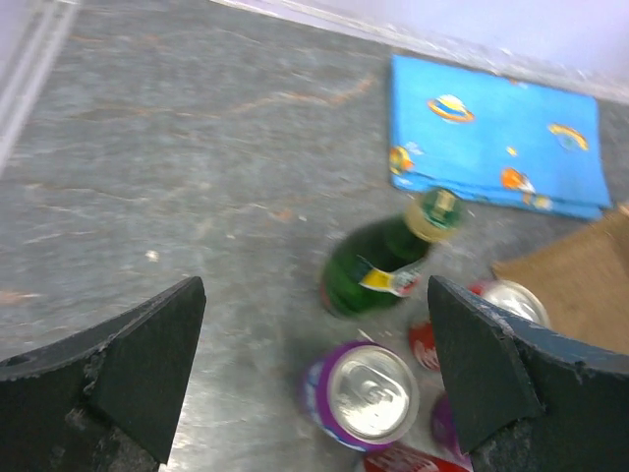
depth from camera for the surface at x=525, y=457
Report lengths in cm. 7.9 centimeters
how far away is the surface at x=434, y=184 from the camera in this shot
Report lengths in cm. 41.9 centimeters
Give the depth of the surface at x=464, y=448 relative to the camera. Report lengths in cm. 11.2 centimeters
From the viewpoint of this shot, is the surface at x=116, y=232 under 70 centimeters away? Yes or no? yes
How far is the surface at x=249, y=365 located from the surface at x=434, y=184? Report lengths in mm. 266 millimeters
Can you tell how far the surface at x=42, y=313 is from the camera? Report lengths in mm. 310 millimeters
